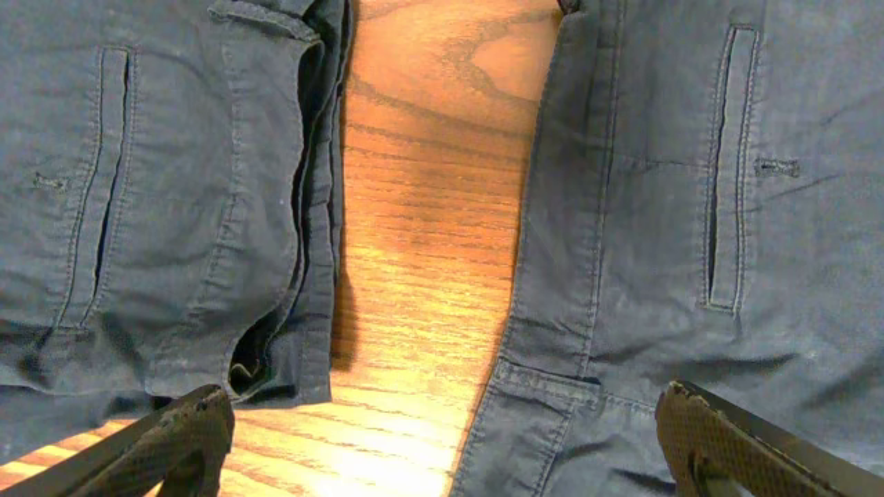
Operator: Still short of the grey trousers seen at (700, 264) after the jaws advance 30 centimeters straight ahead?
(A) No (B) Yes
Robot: A
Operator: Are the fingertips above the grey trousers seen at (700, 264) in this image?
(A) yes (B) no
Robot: B
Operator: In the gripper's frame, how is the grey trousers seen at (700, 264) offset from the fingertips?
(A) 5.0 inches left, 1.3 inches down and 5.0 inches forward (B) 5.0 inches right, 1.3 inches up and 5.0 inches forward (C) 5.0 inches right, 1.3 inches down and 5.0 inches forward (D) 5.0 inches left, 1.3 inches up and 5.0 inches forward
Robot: C
